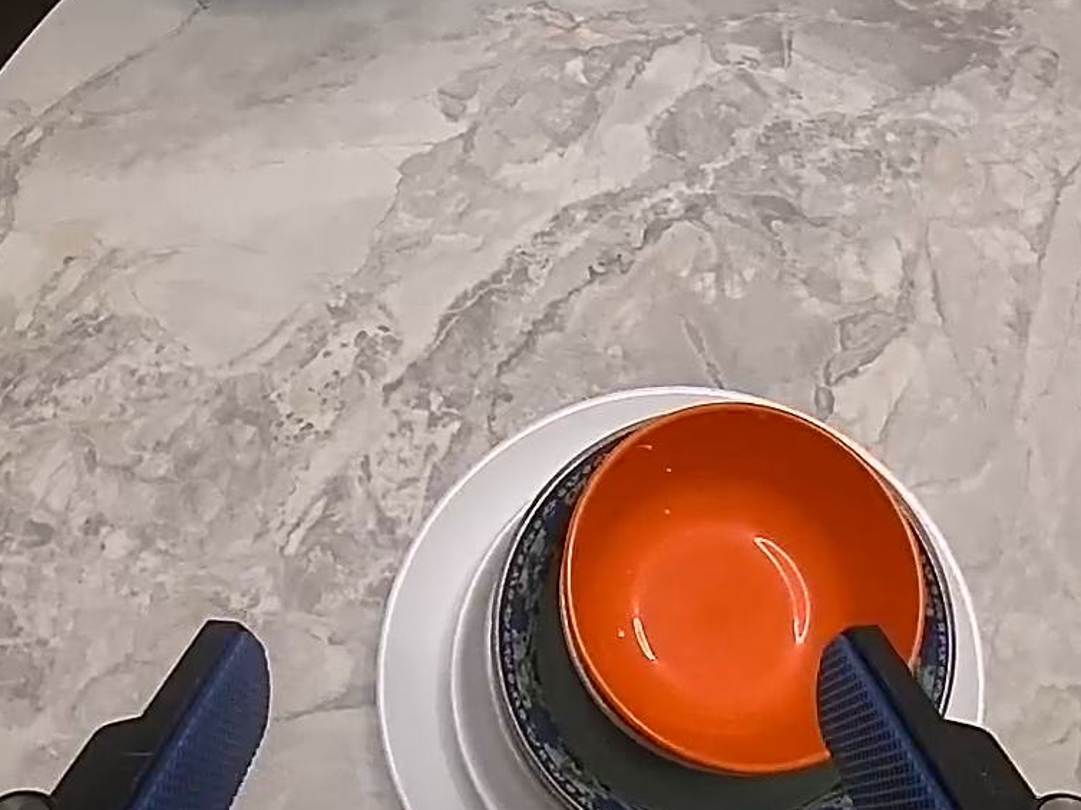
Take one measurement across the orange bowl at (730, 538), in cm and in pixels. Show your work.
Physical size ≈ 12.0 cm
Edges: (620, 719), (852, 449)
Apparent size = √((852 − 620)² + (719 − 449)²) = 356 px
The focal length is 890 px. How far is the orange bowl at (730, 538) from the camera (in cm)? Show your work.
Distance = focal length × physical size / apparent size = 890 × 12.0 / 356 = 30.0 cm
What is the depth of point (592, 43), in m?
0.480
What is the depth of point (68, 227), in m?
0.429
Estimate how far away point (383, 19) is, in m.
0.488
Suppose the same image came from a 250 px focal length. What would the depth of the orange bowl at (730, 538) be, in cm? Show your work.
Distance = focal length × physical size / apparent size = 250 × 12.0 / 356 = 8.4 cm
